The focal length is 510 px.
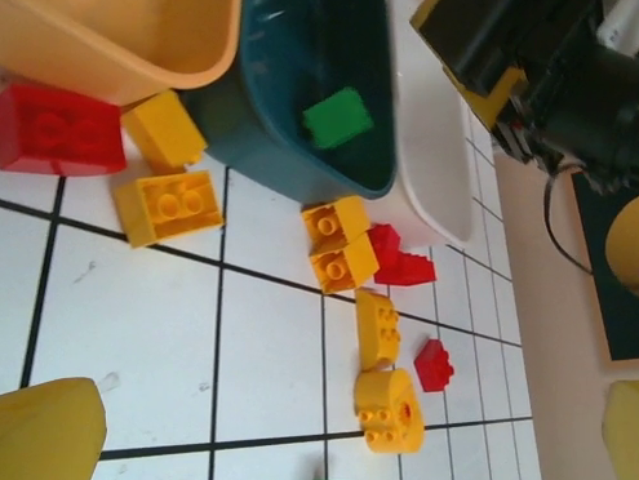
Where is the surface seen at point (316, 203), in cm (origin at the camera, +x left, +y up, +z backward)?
(0.2, 2.7, -37.4)

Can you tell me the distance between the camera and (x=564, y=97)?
0.243 metres

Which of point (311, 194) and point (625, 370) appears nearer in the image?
point (311, 194)

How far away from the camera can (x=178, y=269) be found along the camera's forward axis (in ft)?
0.933

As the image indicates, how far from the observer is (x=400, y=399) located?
381 mm

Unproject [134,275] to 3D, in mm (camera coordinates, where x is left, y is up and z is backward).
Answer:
(92, -18, -261)

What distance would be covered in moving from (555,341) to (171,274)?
68.0 cm

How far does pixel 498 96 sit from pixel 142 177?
203 millimetres

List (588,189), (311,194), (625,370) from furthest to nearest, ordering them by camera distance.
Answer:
(588,189)
(625,370)
(311,194)

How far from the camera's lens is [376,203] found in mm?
405

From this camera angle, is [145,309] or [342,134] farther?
[342,134]

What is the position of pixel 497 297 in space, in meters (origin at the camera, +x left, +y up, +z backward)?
(-0.253, -0.081, -0.715)

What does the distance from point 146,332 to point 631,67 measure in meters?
0.269

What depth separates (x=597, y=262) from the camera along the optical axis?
0.773 metres

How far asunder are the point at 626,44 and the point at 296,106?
23.1 cm

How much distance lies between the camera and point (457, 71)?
0.246 m

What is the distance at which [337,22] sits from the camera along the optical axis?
452mm

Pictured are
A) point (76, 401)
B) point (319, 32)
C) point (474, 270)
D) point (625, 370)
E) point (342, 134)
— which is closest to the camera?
point (76, 401)

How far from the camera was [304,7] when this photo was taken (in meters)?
0.444

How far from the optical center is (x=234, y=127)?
28.5cm

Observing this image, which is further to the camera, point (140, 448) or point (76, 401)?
point (140, 448)

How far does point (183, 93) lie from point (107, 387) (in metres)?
0.164

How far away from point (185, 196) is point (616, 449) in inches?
8.93
